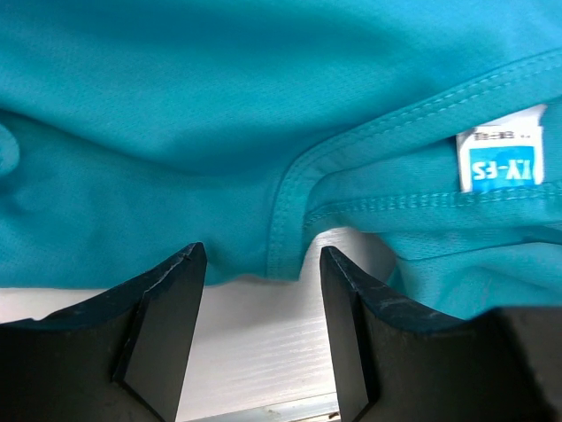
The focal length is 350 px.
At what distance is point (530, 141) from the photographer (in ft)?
0.354

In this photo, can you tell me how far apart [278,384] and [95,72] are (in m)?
0.161

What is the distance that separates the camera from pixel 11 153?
0.126 m

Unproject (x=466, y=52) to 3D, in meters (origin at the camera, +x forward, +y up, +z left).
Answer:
(0.096, 0.044, -0.051)

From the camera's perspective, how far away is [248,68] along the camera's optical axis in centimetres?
10.4

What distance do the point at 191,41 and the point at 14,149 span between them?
8.3 centimetres

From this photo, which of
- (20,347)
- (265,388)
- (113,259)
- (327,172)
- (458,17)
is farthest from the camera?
(265,388)

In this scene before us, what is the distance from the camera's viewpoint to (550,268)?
129mm

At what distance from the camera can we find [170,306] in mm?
104

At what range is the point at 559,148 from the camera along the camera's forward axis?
109 mm

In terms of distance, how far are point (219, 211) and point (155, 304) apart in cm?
6.0

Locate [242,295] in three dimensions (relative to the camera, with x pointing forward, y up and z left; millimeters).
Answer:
(165, -40, 19)

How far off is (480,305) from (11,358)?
156 mm

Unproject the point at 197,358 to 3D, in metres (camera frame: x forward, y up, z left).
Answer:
(0.169, -0.073, 0.041)

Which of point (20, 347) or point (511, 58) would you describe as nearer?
point (20, 347)

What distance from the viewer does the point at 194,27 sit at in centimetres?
9.6

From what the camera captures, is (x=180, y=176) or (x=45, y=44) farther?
(x=180, y=176)

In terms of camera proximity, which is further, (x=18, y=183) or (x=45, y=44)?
(x=18, y=183)

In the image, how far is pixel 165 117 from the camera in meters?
0.111

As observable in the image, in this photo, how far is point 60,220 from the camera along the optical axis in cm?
13.9

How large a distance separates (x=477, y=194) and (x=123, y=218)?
0.133 metres

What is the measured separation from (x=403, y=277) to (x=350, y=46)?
0.281 ft

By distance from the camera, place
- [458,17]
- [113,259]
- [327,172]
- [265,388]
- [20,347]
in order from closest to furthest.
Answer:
[20,347]
[458,17]
[327,172]
[113,259]
[265,388]
